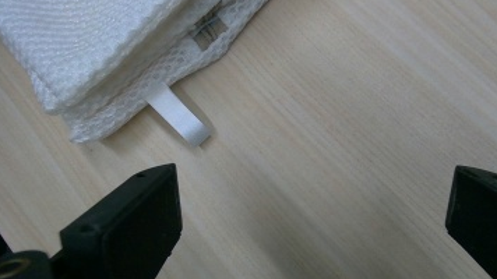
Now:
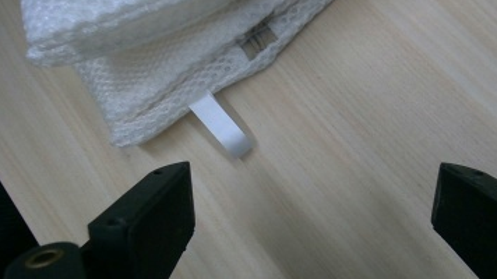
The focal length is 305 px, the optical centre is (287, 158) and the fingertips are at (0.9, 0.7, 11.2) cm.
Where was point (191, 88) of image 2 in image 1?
[146, 81]
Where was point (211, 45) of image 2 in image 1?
[163, 36]
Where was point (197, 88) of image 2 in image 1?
[152, 81]
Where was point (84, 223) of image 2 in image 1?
[53, 225]
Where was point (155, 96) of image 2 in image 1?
[112, 92]
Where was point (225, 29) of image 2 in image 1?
[175, 20]
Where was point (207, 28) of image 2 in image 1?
[157, 21]
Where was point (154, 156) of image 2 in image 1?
[117, 151]
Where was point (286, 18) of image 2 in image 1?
[235, 8]
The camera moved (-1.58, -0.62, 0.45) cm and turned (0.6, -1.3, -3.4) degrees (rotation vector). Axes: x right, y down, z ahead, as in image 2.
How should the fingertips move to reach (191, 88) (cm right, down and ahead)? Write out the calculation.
In image 1: (146, 81)
Lens distortion: small
With the camera's turn undone = (146, 81) rotated by (-0.6, 1.3, 3.4) degrees = (159, 77)
Parallax in x = 159 - 191 = -32 px
Pixels from centre = 159 - 287 = -128 px
Depth = (focal length * move right - pixels from centre * move ahead) / parallax = (305 * (-1.58) - (-128) * 0.45) / (-32) = (-481.9 - (-57.6)) / (-32) = -424.3 / (-32) = 13.3 cm
Right of the camera = (x - centre x) * depth / focal length = (191 - 287) * 13.3 / 305 = -4.2 cm
Down from the camera = (y - centre y) * depth / focal length = (88 - 158) * 13.3 / 305 = -3.1 cm
From the fingertips = (right, down, depth) - fingertips = (-4.2, -3.1, 13.3) - (0.9, 0.7, 11.2) = (-5.1, -3.8, 2.1) cm
Would closing now pinch that exact spot? no
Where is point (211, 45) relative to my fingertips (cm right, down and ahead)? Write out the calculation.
In image 1: (163, 36)
Lens distortion: small
With the camera's turn undone = (163, 36) rotated by (-0.6, 1.3, 3.4) degrees = (179, 34)
Parallax in x = 179 - 211 = -32 px
Pixels from centre = 179 - 287 = -108 px
Depth = (focal length * move right - pixels from centre * move ahead) / parallax = (305 * (-1.58) - (-108) * 0.45) / (-32) = (-481.9 - (-48.6)) / (-32) = -433.3 / (-32) = 13.5 cm
Right of the camera = (x - centre x) * depth / focal length = (211 - 287) * 13.5 / 305 = -3.4 cm
Down from the camera = (y - centre y) * depth / focal length = (45 - 158) * 13.5 / 305 = -5.0 cm
From the fingertips = (right, down, depth) - fingertips = (-3.4, -5.0, 13.5) - (0.9, 0.7, 11.2) = (-4.3, -5.7, 2.3) cm
Would closing now pinch that exact spot? no
